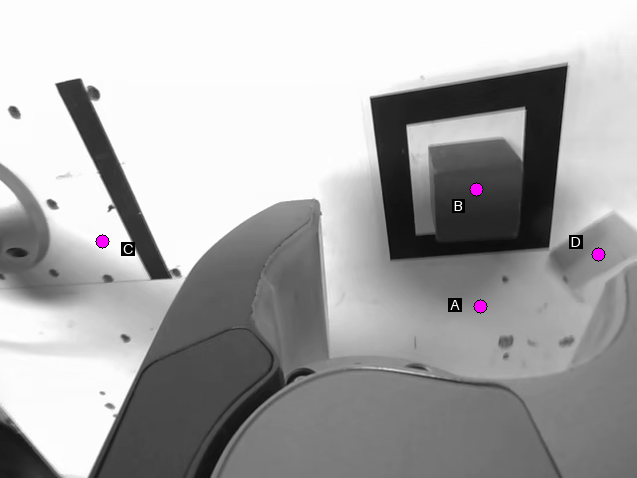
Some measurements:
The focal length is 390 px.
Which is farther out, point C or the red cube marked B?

point C

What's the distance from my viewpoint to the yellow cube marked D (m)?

0.21 m

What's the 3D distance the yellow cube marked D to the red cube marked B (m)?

0.09 m

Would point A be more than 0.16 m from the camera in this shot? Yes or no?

yes

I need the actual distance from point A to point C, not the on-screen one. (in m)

0.28 m

